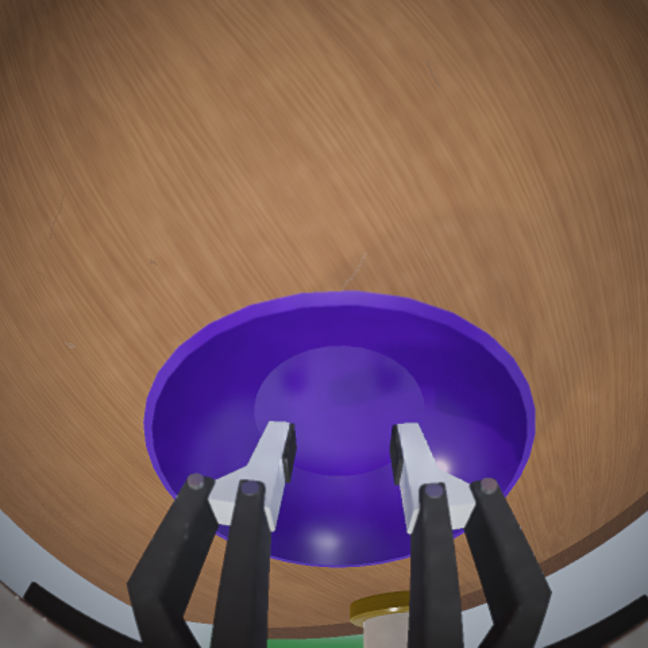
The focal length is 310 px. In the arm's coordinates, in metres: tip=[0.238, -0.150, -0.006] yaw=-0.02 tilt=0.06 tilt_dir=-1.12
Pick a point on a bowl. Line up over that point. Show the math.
Bowl: at (340, 412)
Where the gripper would land: (342, 407)
Offset right in the picture ≈ -0.001 m
Offset up in the picture ≈ -0.003 m
Picture right, in the arm's axes = (cos(yaw), sin(yaw)) = (cos(-0.02), sin(-0.02)) = (1.000, -0.020)
Picture up, in the arm's axes = (-sin(yaw), cos(yaw)) = (0.020, 1.000)
Move = offset right · picture right + offset up · picture up = -0.001 · (1.000, -0.020) + (-0.003) · (0.020, 1.000) = (-0.001, -0.003) m
New position = tip + move = (0.238, -0.150) + (-0.001, -0.003) = (0.237, -0.153) m
Length of the move = √((-0.001)² + (-0.003)²) = 0.003 m
Lined up to begin with (within 0.02 m)? 0.003 < 0.02, so yes
